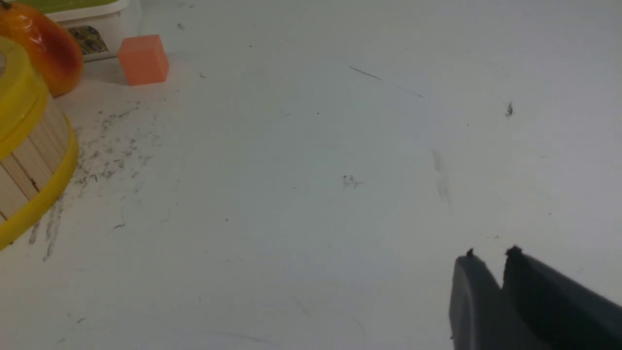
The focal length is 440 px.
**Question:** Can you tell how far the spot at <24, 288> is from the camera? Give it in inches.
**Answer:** 11 in

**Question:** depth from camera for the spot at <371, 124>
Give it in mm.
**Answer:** 368 mm

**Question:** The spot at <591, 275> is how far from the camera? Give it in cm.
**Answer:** 25 cm

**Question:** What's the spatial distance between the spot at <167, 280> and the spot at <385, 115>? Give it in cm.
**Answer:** 22 cm

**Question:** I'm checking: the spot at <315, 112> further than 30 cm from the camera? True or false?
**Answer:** true

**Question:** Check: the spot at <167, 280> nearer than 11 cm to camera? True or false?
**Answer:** false

